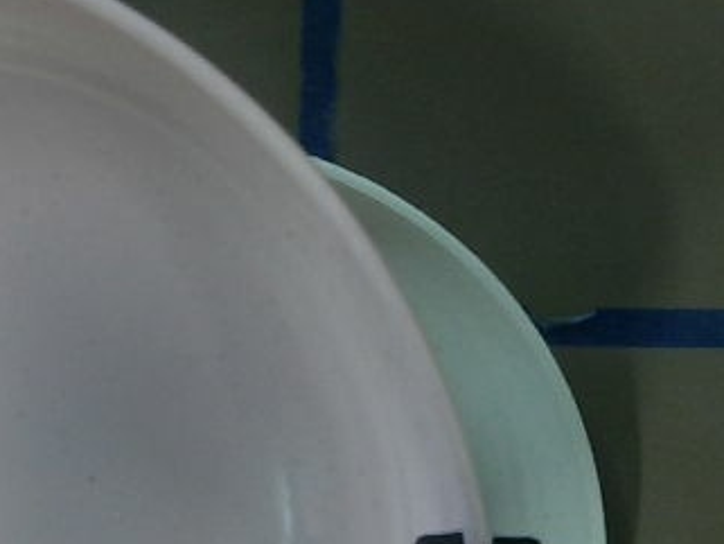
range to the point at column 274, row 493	19 cm
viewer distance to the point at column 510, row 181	26 cm
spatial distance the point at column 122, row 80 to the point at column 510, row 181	12 cm
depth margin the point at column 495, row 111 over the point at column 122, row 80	9 cm
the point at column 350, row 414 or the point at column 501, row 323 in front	the point at column 350, row 414
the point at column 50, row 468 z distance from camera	19 cm
